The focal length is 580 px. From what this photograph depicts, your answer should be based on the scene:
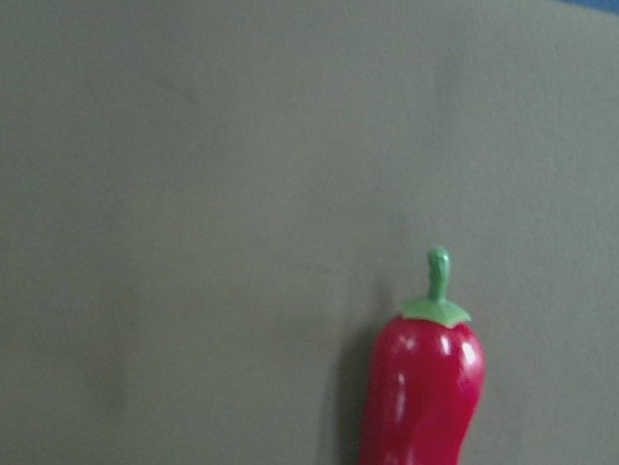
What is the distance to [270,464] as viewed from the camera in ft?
0.633

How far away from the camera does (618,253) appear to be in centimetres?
19.8

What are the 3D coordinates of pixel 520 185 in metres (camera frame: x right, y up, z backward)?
(0.071, 0.016, -0.196)

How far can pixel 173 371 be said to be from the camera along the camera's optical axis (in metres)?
0.191

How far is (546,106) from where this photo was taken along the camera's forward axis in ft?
0.643

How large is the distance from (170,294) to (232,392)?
0.126 feet

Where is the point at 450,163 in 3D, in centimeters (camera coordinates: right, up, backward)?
(4.7, 2.3, -19.4)

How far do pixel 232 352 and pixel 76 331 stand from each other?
5.2 cm

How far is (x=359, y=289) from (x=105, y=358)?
87 millimetres

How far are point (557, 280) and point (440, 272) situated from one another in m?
0.042

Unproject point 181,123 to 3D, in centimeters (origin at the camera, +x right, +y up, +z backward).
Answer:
(-4.3, 3.6, -19.0)

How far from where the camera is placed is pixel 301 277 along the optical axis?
192 millimetres

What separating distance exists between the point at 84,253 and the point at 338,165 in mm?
89

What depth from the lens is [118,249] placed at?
7.46 inches

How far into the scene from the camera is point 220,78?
0.190 m

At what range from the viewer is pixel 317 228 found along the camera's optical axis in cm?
19.2

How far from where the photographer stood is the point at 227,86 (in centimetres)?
19.0

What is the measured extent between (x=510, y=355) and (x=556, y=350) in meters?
0.016
